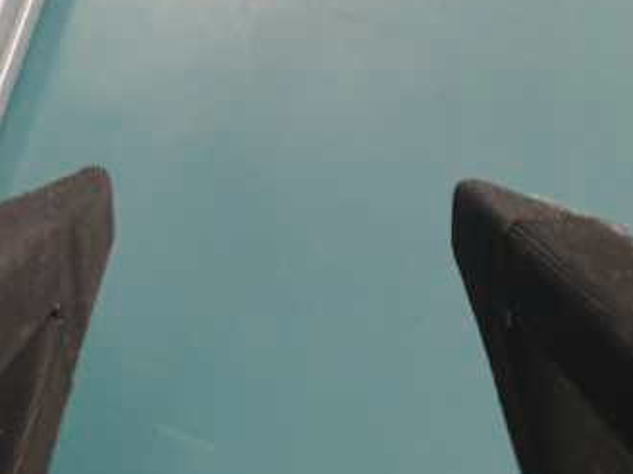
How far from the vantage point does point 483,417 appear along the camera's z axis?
26.1cm

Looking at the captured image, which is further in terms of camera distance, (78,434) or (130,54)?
(130,54)

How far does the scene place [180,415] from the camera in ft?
0.84

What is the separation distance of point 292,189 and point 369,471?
6.6 cm

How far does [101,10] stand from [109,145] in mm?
38

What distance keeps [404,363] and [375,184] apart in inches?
1.71

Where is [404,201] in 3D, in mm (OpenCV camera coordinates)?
(20, -8, 282)

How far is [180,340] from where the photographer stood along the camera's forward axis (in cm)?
26.2

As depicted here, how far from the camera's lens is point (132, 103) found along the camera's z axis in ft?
0.94

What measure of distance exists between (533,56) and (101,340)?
126mm

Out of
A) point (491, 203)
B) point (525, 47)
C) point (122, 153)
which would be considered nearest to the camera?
point (491, 203)

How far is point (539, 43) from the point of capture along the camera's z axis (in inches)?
12.00

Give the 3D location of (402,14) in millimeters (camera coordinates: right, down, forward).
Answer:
(21, -56, 305)

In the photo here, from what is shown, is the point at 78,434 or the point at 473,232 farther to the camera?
the point at 78,434

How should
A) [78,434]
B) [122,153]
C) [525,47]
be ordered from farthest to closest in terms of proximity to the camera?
[525,47]
[122,153]
[78,434]

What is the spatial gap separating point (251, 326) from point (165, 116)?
0.06 metres

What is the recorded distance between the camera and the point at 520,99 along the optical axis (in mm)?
297

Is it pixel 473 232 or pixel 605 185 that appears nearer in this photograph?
pixel 473 232

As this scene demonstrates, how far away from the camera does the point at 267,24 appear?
300 millimetres

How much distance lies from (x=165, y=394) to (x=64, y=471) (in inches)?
1.00

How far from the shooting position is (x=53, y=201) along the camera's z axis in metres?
0.15

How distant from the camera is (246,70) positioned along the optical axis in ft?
0.96

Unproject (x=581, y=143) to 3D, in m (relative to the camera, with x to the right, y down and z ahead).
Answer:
(0.063, -0.022, 0.293)
